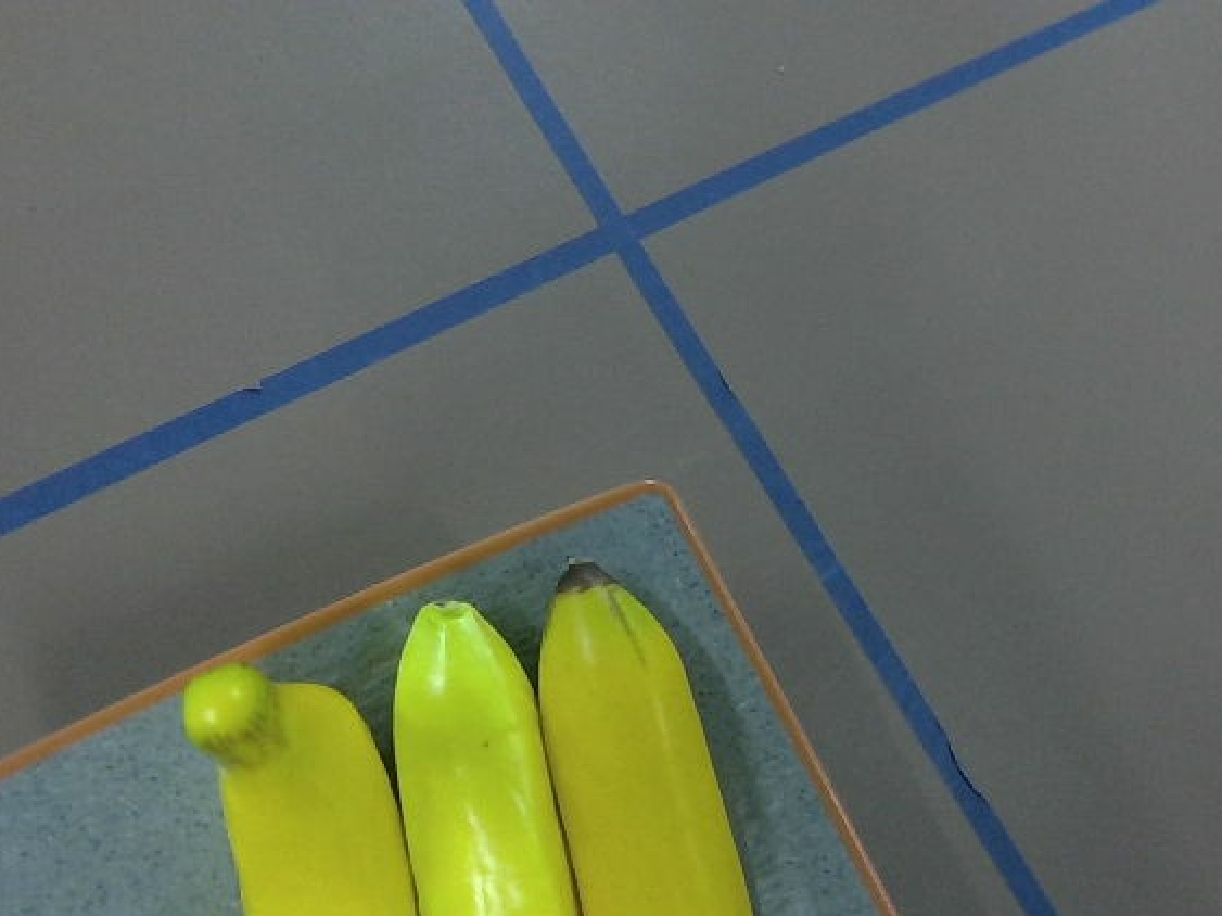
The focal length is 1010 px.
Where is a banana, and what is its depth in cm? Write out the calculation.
Pixel: (311, 808)
Edge pixels: (237, 874), (399, 836)
Size in the image = sqrt((399 - 237)^2 + (874 - 836)^2) = 166 px
Physical size: about 3.4 cm
Depth = focal length * physical size / size in the image = 1010 * 3.4 / 166 = 20.7 cm
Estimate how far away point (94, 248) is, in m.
0.306
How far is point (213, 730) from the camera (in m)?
0.179
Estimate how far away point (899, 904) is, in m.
0.325
